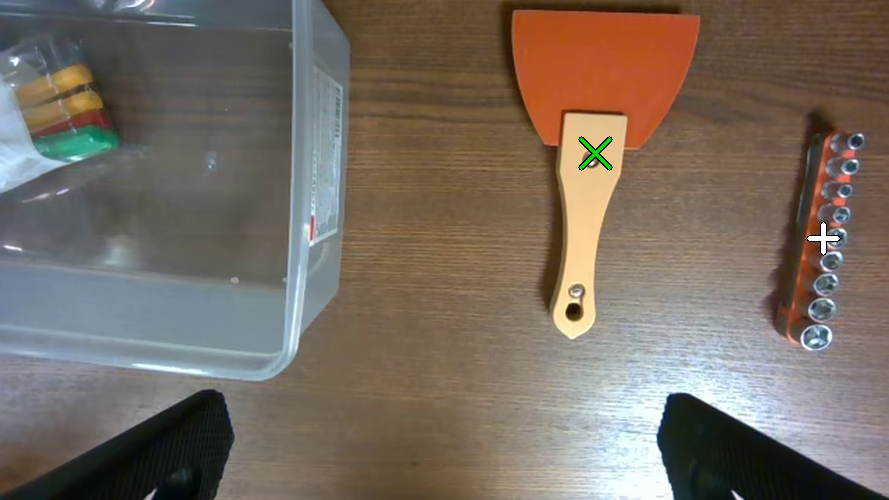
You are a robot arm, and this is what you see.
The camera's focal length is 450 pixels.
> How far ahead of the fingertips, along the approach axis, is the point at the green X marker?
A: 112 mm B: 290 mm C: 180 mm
C
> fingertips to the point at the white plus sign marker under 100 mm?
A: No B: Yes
A
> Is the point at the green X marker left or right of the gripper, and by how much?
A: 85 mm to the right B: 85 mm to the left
A
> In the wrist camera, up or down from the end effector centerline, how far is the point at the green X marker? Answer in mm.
15 mm up
